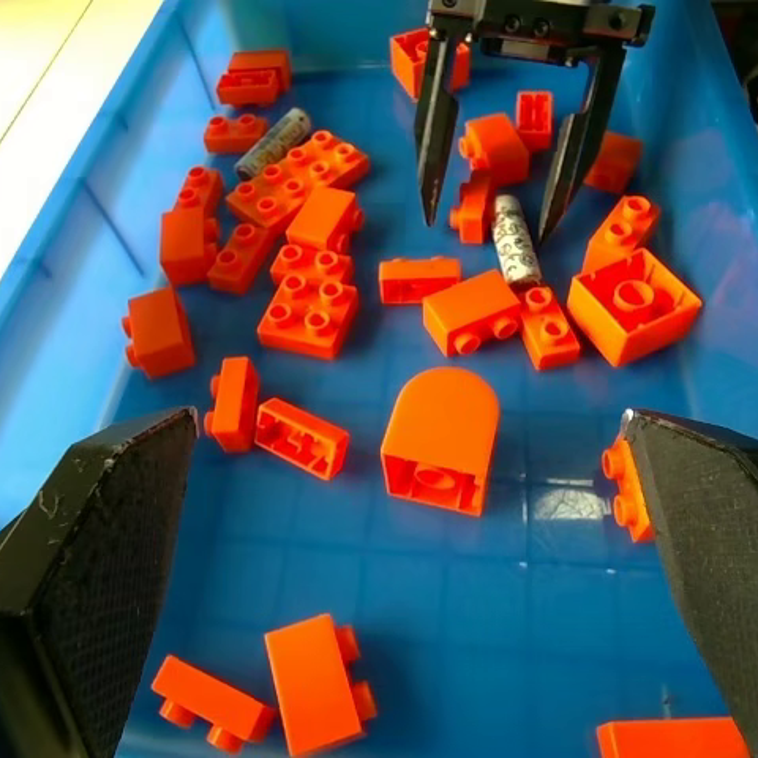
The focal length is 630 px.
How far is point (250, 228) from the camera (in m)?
0.257
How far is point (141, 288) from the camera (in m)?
0.247
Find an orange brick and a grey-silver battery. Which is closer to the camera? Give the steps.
Orange brick: pixel (160, 348), depth ~ 22.4 cm
Grey-silver battery: pixel (294, 127), depth ~ 29.0 cm
Comparison: 22.4 < 29.0
Closer to the camera: orange brick
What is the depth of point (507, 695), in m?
0.166
